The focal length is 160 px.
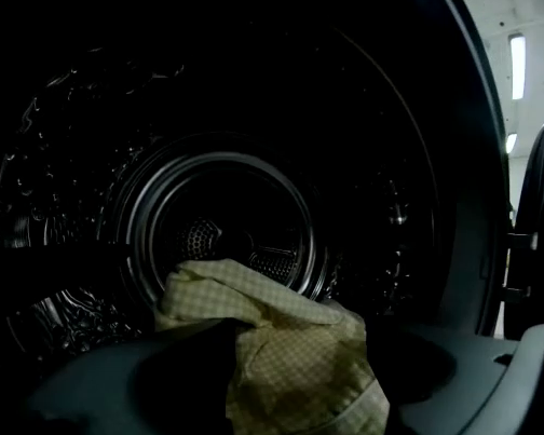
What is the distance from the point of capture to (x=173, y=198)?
0.384 m

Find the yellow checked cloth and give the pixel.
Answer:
(295, 394)

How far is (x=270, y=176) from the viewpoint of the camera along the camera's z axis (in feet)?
1.537

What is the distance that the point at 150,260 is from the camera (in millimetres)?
355

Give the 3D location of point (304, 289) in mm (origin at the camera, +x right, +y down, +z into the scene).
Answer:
(98, 222, 462)

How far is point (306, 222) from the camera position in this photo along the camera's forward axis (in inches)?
19.45

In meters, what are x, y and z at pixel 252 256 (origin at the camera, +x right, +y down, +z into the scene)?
(-0.056, 0.106, 0.442)

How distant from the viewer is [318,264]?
0.479m

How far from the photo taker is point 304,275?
0.474m

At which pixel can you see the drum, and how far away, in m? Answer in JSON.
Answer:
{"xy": [220, 221], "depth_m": 0.425}

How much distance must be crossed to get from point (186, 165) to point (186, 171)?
0.52 inches

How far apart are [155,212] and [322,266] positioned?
48.1cm

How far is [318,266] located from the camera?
1.571ft

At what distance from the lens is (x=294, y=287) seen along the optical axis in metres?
0.466
